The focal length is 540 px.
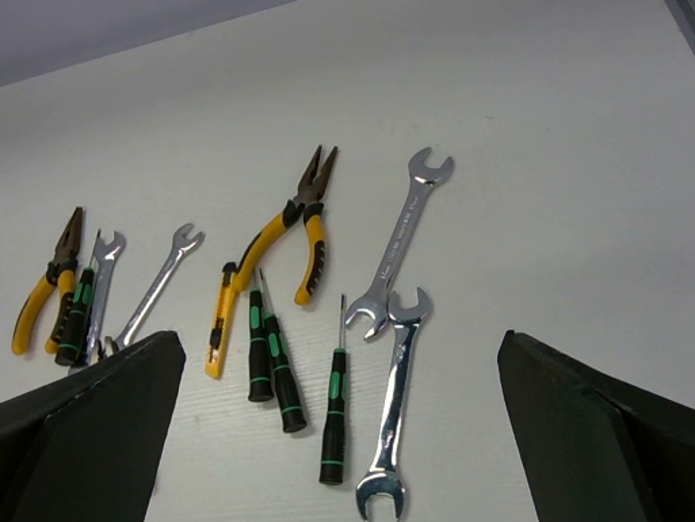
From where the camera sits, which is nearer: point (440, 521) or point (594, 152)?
point (440, 521)

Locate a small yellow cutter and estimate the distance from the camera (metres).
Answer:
(221, 327), 0.443 metres

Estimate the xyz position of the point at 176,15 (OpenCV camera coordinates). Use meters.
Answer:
(-0.212, -0.305, 0.659)

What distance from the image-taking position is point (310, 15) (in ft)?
1.996

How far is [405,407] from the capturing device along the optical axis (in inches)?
14.97

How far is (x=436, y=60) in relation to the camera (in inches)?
20.79

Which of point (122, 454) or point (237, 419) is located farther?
point (237, 419)

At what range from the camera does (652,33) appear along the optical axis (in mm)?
478

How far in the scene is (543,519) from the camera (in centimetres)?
11.6

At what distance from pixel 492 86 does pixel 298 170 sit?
0.641 ft

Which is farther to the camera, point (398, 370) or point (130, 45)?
point (130, 45)

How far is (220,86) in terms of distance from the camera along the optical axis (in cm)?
59.0

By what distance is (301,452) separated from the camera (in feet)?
1.259

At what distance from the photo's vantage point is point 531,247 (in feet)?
1.353

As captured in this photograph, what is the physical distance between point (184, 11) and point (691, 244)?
1.974 feet

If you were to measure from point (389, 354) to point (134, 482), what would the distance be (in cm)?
29.7

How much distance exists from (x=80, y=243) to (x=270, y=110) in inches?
9.27

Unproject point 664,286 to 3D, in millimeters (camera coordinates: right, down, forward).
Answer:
(222, 18, 374)
